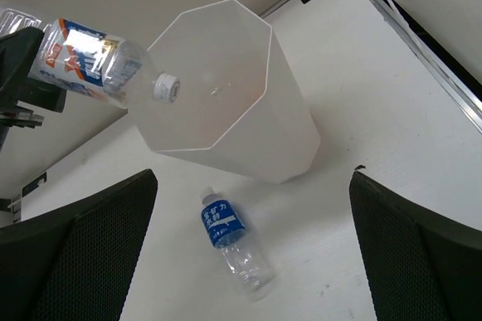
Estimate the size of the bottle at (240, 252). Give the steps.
True span ≈ 24.0 cm
Opposite edges: (207, 188), (263, 296)
Span in the image = √((263 - 207)² + (296 - 188)²) = 122 px
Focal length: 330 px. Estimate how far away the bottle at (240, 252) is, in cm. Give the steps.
Distance = focal length × true span / span in the image = 330 × 24.0 / 122 = 64.9 cm
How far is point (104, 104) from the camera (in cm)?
84.9
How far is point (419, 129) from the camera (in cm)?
54.7
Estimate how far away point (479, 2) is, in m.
0.441
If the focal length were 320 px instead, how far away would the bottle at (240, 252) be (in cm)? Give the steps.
Distance = focal length × true span / span in the image = 320 × 24.0 / 122 = 63.0 cm
